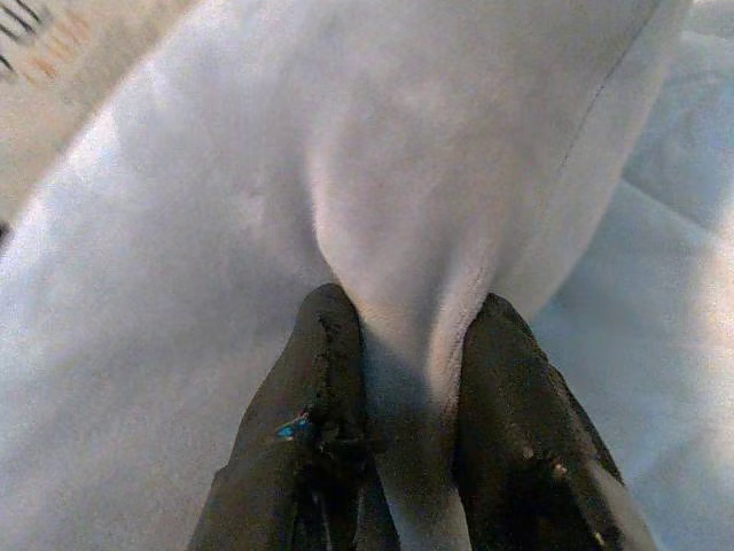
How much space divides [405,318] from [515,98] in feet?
0.167

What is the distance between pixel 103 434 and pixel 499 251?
0.093m

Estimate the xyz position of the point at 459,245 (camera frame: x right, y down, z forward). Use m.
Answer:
(0.016, -0.005, 0.082)

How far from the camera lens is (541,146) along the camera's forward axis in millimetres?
94

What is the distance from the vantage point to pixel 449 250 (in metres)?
0.081

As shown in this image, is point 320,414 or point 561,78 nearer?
point 320,414

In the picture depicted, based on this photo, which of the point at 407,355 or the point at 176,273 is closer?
the point at 407,355

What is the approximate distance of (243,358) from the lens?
10.4 centimetres

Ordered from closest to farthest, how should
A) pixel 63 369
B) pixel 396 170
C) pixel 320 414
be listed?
pixel 320 414 < pixel 396 170 < pixel 63 369

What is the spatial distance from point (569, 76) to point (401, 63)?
1.41 inches

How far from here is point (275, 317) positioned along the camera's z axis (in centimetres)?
10.4

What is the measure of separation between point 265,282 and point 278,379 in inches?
1.57

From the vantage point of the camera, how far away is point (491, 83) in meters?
0.093

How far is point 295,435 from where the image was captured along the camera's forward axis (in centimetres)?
6.1

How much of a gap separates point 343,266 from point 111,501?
6.8 centimetres

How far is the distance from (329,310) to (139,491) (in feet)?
0.192

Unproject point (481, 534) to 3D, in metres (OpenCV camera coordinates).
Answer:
(0.016, 0.036, 0.065)

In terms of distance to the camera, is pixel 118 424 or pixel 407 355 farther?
pixel 118 424

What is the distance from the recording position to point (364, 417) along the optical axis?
0.215 feet

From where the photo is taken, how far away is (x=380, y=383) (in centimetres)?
7.8

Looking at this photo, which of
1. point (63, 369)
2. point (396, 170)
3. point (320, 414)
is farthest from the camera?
point (63, 369)

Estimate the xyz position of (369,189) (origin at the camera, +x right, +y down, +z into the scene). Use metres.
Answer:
(0.000, -0.016, 0.089)

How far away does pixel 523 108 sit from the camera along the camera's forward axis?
0.307 ft
